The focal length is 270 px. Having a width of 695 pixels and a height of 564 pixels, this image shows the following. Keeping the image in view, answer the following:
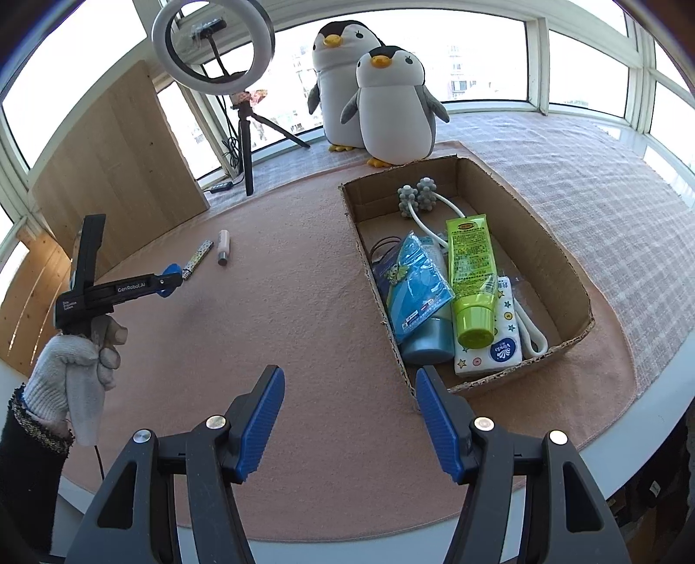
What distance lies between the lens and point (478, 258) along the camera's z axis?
21.3 centimetres

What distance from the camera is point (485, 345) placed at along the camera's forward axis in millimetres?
174

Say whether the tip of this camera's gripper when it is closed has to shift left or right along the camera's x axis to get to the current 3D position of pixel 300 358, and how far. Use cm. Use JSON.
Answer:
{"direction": "left", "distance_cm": 4.9}

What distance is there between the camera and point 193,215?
0.51 metres

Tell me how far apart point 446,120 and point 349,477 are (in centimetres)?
46.6

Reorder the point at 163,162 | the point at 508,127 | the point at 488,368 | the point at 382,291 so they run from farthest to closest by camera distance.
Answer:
the point at 508,127 → the point at 163,162 → the point at 382,291 → the point at 488,368

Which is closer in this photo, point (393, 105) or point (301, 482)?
point (301, 482)

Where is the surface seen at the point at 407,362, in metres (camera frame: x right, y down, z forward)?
(0.047, 0.050, 0.209)

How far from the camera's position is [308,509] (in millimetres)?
176

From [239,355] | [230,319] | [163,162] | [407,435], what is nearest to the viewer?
[407,435]

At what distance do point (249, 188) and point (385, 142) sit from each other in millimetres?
283

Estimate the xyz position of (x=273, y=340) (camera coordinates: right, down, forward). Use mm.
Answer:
(-81, 43, 280)

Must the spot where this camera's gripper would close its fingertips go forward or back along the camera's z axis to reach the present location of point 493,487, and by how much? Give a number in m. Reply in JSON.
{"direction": "back", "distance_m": 0.083}

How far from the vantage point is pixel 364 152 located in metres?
0.47

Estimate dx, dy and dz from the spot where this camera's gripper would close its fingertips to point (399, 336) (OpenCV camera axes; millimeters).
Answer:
(39, -9, 78)

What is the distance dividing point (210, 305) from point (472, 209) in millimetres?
373

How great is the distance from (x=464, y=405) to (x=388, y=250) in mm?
222

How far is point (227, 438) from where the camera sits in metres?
0.07

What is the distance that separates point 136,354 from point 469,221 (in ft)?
1.65

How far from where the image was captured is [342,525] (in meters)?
0.16

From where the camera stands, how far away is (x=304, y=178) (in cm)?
45.7

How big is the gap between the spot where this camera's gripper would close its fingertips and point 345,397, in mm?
110

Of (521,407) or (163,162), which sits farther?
(163,162)

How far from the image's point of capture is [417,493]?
167mm

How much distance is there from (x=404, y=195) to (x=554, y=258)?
0.584ft

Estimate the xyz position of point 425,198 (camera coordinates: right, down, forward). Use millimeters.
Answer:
(94, -127, 304)

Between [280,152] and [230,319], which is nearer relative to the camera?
[230,319]
